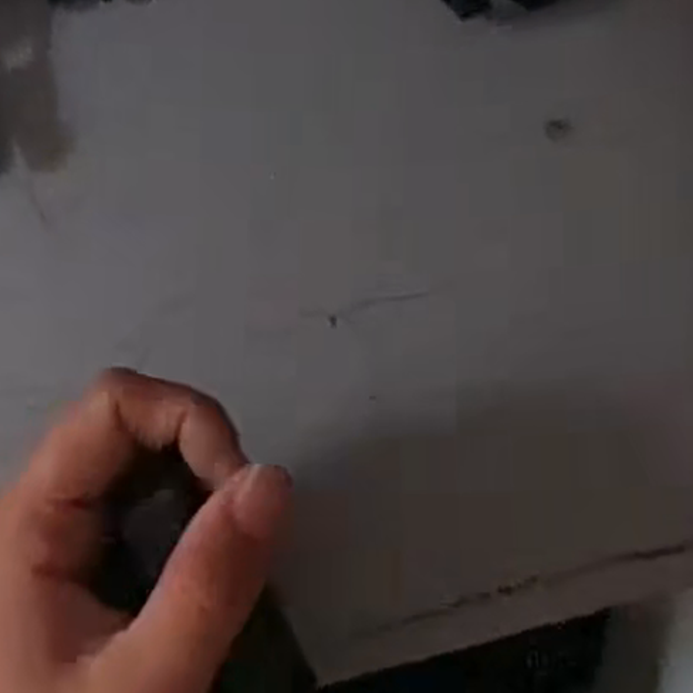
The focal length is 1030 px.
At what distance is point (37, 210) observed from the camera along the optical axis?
30.2 cm

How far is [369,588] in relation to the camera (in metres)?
0.292

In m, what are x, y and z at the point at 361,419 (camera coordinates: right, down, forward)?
(0.004, 0.021, 0.302)

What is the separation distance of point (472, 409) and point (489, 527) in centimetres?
3.3

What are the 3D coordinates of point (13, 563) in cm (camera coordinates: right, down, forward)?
(-7.1, 4.6, 22.0)

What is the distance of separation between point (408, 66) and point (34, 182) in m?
0.118

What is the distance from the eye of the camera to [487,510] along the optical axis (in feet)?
0.983

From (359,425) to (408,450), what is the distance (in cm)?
1.6

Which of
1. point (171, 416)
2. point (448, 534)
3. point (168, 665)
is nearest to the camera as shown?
point (168, 665)

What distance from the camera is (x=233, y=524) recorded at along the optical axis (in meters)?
0.218

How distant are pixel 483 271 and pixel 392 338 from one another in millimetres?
33

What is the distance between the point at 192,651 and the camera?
0.689 ft

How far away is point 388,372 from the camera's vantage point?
30.4 centimetres

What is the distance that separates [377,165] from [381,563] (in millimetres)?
116

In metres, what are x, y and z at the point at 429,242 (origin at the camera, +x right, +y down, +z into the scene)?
(0.025, -0.031, 0.306)

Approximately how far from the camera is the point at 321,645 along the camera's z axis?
11.17 inches

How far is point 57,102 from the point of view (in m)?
0.302

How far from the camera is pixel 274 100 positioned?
0.309 meters

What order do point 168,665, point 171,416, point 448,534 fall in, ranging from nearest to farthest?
point 168,665 < point 171,416 < point 448,534

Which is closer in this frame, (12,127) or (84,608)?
(84,608)

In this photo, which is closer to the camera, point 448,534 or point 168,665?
point 168,665

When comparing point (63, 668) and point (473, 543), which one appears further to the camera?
point (473, 543)

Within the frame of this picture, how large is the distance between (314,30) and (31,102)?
0.291ft
